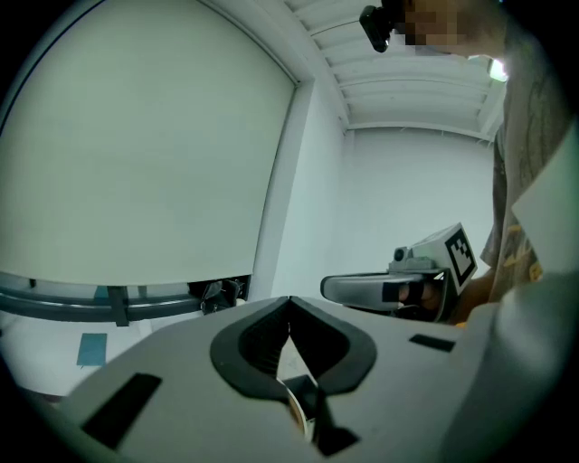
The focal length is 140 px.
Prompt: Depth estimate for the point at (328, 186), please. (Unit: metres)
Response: 1.446 m.

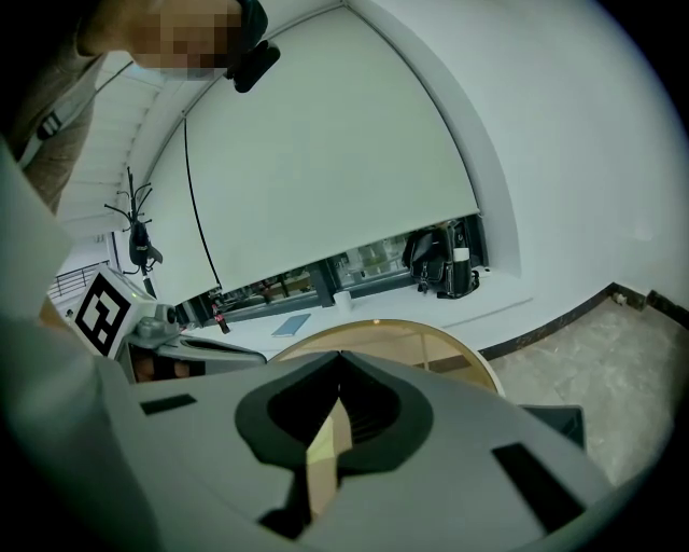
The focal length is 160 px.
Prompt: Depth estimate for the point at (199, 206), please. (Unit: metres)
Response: 0.978 m.

